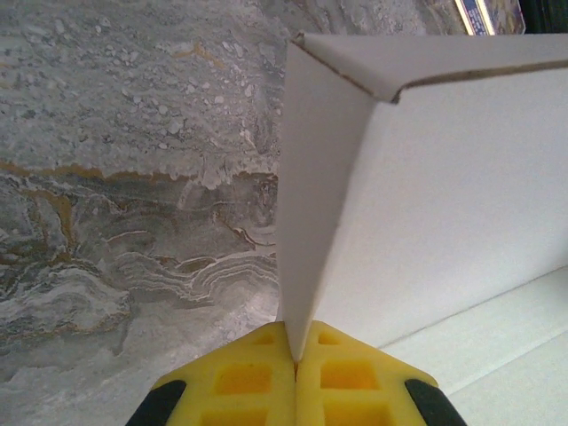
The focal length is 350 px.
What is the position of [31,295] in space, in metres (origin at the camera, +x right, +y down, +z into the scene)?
(-0.081, 0.026, 0.109)

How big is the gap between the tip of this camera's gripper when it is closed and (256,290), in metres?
0.07

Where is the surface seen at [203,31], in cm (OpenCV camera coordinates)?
(-3.4, -7.2, 13.7)

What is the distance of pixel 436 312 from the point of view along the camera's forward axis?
0.17m

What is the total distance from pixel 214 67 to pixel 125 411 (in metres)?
0.14

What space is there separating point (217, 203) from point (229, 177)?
1.3 centimetres

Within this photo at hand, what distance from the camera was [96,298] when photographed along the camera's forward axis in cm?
12.1

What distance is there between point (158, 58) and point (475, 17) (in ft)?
0.83

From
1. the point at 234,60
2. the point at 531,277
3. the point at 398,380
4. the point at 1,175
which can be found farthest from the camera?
the point at 531,277

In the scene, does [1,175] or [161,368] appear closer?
[1,175]

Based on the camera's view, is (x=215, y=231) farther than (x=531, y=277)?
No

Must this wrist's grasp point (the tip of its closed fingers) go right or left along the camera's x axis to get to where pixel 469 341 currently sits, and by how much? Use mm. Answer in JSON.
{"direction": "right", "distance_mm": 86}

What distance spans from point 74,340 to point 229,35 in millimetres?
130

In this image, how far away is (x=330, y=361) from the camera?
0.07 meters

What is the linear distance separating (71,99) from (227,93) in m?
0.06

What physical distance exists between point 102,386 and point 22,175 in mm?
78

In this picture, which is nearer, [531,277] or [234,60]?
[234,60]

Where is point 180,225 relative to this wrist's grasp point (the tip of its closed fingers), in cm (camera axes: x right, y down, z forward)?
(-4.4, -3.0, 4.6)

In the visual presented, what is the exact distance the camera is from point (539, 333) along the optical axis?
0.17 m

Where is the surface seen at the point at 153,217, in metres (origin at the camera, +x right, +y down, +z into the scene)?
(-0.051, 0.002, 0.131)

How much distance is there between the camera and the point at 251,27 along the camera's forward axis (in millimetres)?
151

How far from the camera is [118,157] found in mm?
121

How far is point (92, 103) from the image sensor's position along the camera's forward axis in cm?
11.5

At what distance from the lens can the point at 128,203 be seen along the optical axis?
0.12 meters

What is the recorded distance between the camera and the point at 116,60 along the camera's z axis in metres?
0.12

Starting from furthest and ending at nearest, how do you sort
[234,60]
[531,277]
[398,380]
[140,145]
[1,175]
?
[531,277] → [234,60] → [140,145] → [1,175] → [398,380]

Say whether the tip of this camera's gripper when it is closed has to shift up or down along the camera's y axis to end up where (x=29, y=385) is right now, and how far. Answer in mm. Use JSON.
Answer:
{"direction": "down", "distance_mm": 20}
